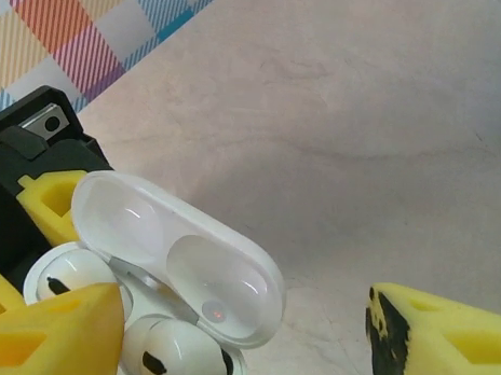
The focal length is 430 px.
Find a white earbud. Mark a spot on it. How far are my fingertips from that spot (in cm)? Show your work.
Where the fingertips would meet: at (244, 305), depth ~ 9.3 cm
White earbud: at (172, 357), depth ~ 8.3 cm
Ahead = object depth - fingertip depth = 8.3 - 9.3 = -1.0 cm
Right of the fingertips ~ -1.4 cm
Down from the fingertips ~ 0.6 cm
Straight-line distance = sqrt(ahead**2 + right**2 + down**2) = sqrt((-1.0)**2 + (-1.4)**2 + 0.6**2) = 1.8 cm
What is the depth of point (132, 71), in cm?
69.6
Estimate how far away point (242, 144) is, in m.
0.501
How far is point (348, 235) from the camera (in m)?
0.381
